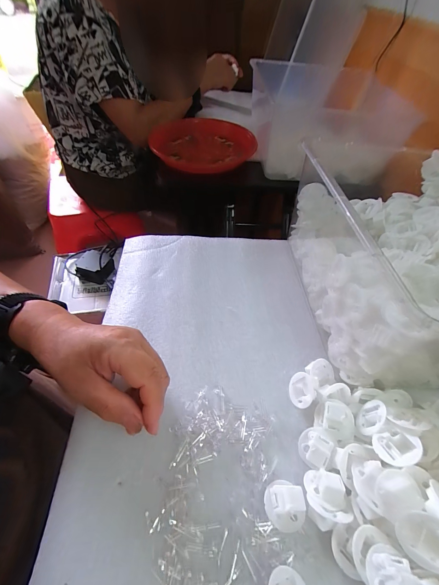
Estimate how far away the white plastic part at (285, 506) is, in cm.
21.3
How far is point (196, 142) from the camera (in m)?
0.629
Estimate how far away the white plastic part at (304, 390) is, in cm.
27.3
